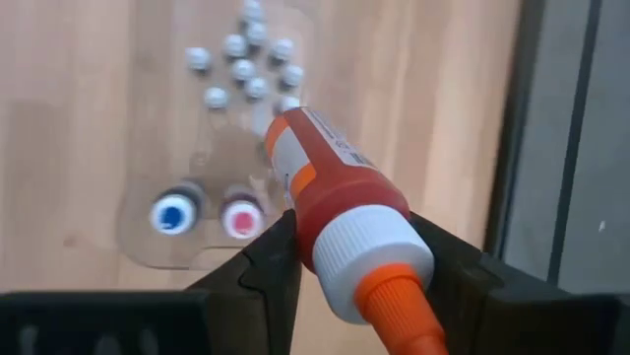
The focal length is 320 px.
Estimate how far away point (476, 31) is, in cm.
38.9
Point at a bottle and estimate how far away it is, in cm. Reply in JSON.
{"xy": [364, 249], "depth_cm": 7.3}
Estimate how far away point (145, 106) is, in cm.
30.4
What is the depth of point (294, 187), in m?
0.10
